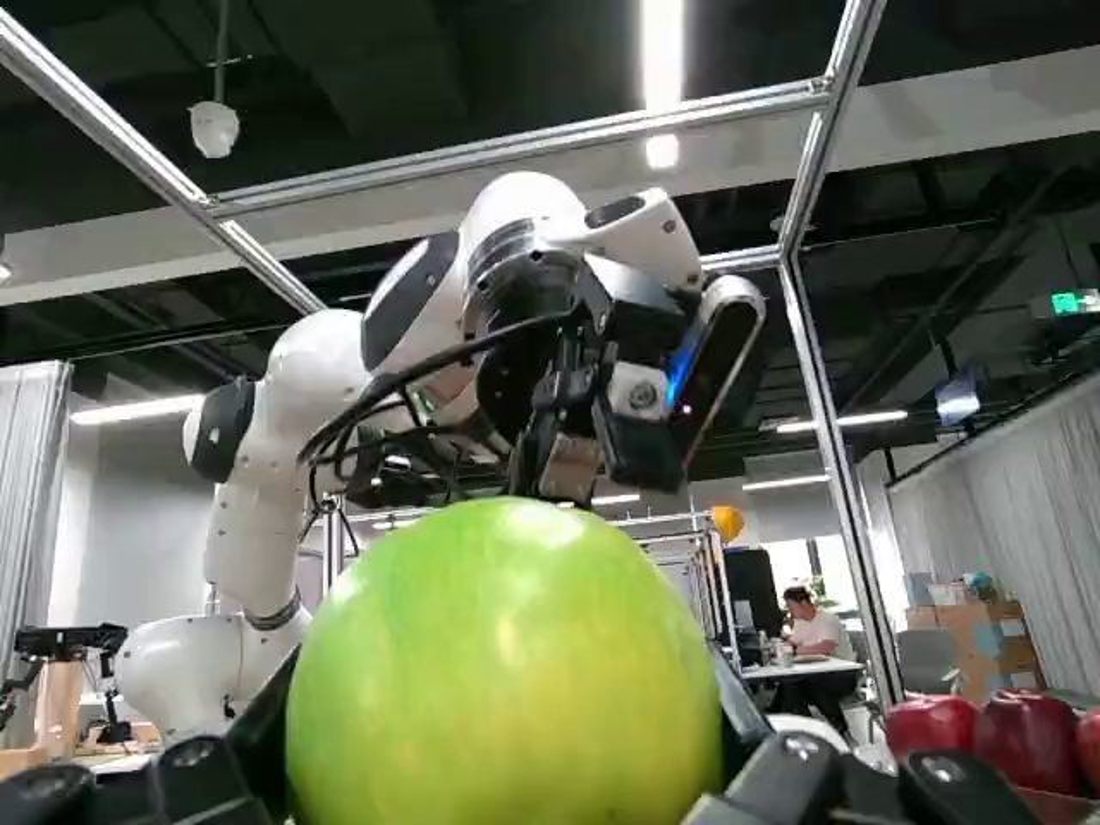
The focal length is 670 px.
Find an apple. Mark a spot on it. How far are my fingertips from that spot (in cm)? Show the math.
Where the fingertips would meet: at (515, 648), depth ≈ 15.6 cm
Apple: at (930, 722), depth ≈ 53.1 cm
Forward = object depth - fingertip depth = 53.1 - 15.6 = 37.5 cm
Right of the fingertips ≈ 31.3 cm
Down from the fingertips ≈ 19.3 cm
Total distance = √(forward² + right² + down²) = √(37.5² + 31.3² + 19.3²) = 52.5 cm
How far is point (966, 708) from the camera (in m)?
0.524
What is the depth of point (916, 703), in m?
0.562
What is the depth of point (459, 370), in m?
0.393
